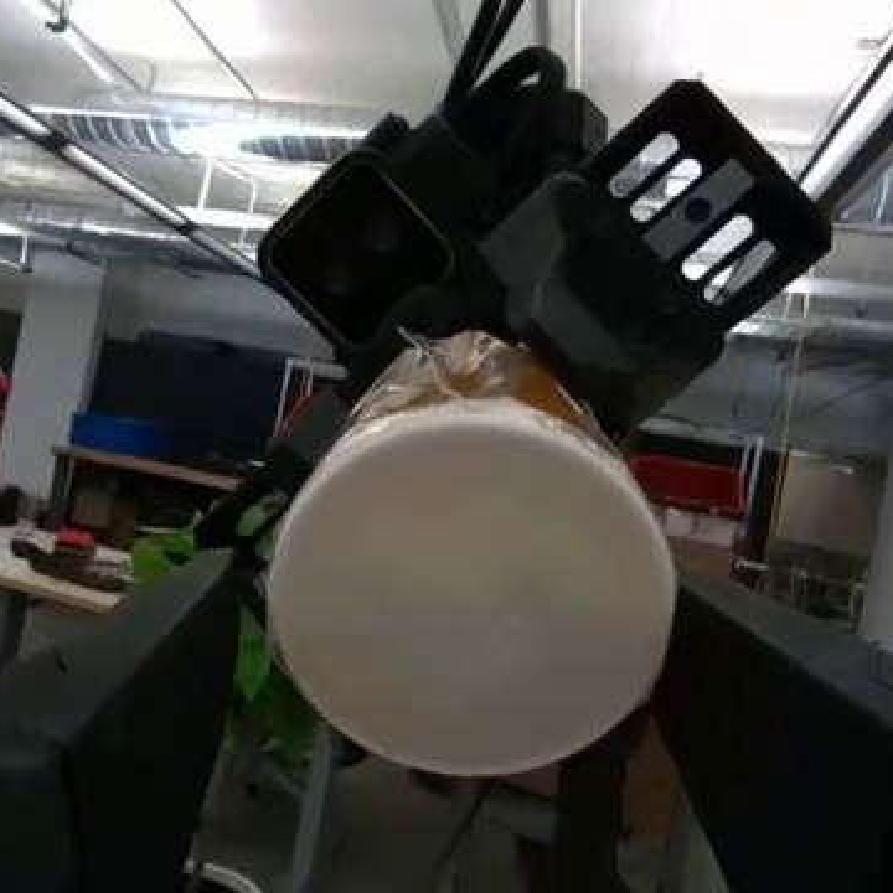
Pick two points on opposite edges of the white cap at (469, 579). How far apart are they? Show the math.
Real size ~ 4.7 cm
Opposite edges: (335, 445), (616, 725)
Size in the image = sqrt((616 - 335)**2 + (725 - 445)**2) = 397 px
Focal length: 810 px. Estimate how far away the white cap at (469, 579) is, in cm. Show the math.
Distance = focal length * real size / size in the image = 810 * 4.7 / 397 = 9.6 cm
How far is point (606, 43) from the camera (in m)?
3.150
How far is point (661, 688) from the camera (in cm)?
9.8
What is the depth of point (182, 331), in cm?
537.5
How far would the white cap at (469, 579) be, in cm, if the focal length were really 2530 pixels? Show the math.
Distance = focal length * real size / size in the image = 2530 * 4.7 / 397 = 30.0 cm
